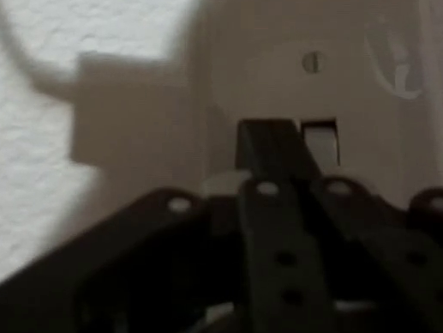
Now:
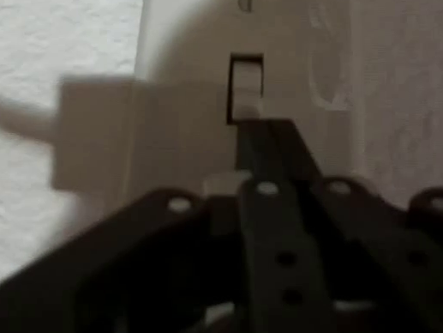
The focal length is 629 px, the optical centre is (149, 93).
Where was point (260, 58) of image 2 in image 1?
[332, 122]
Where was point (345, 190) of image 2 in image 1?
on the gripper
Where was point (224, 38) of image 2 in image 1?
[291, 103]
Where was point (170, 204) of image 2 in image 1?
on the gripper
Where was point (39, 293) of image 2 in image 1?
on the gripper
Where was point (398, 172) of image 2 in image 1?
out of view
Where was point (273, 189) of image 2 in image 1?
on the gripper
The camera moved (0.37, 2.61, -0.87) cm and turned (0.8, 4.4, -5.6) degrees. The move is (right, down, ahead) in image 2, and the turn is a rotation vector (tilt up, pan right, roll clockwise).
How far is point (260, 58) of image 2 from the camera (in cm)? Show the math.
In image 1: (332, 122)
Lens distortion: small
Without the rotation = (332, 122) rotated by (-0.8, -4.4, 5.6) degrees = (277, 145)
Disparity in y = 145 − 58 = 87 px
Pixels from centre = 145 − 93 = 52 px
Depth = (focal length × move down − pixels from centre × move ahead) / disparity = (629 × 2.61 − 52 × (-0.87)) / 87 = (1641.69 − (-45.24)) / 87 = 1686.93 / 87 = 19.4 cm
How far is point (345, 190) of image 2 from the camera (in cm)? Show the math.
In image 1: it moves with the camera, so can't triangulate
Depth ≈ 12.7 cm
